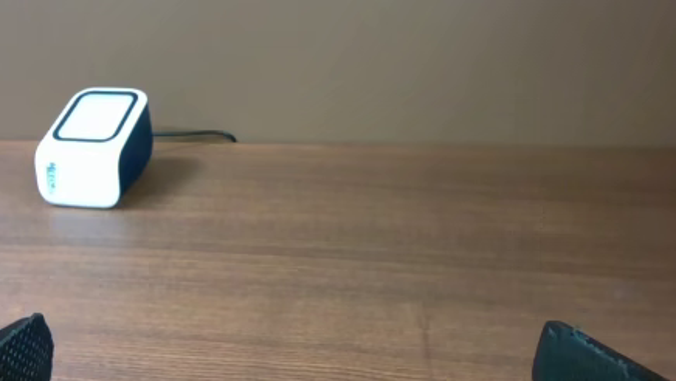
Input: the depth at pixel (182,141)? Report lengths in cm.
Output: Depth: 62.7 cm.
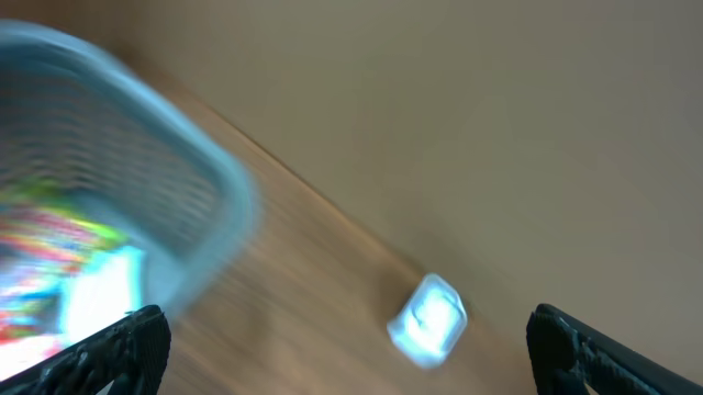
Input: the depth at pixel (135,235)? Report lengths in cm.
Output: Depth: 52.1 cm.
